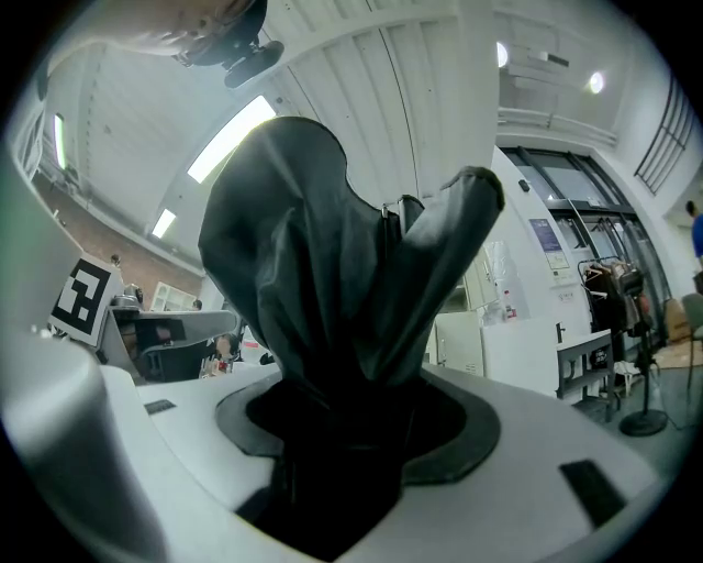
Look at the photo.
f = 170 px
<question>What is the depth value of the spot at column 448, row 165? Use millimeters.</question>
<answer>1474 millimeters</answer>
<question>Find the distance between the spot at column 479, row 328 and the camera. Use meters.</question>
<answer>0.929 meters</answer>
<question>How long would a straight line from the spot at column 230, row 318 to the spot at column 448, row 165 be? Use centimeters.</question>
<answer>221.3 centimeters</answer>
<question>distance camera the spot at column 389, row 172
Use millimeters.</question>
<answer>1671 millimeters</answer>
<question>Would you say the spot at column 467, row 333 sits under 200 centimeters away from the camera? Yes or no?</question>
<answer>Yes</answer>
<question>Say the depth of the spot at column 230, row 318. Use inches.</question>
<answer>6.6 inches</answer>
